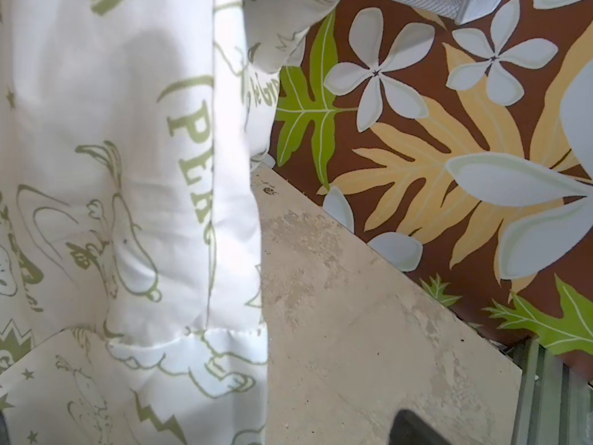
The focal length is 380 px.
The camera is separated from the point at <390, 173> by 23.8 inches.
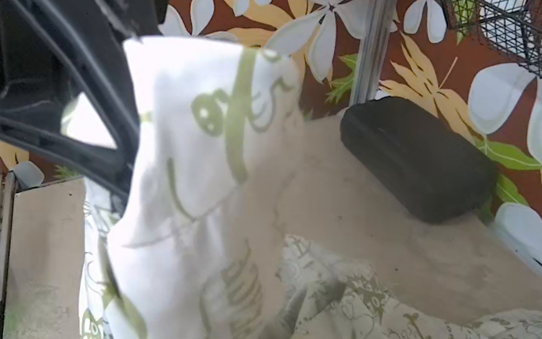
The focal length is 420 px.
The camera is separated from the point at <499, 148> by 27.2 inches.
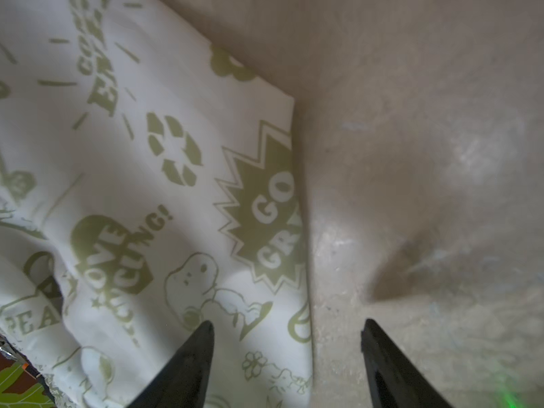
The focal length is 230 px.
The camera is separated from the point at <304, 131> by 3.1 inches.
